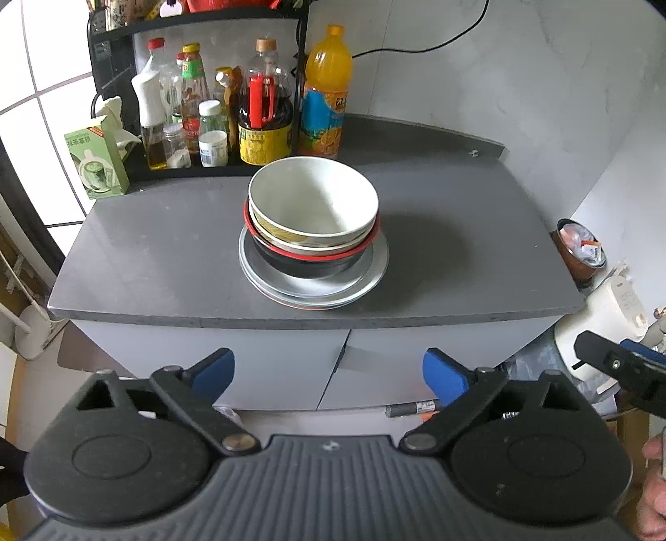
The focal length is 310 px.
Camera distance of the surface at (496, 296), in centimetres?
48 centimetres
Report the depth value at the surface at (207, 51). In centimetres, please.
51 centimetres
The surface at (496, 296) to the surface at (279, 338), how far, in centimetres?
37 centimetres
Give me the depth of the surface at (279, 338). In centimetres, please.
48 centimetres
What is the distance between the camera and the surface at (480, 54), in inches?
21 inches
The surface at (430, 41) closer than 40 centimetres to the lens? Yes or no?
no
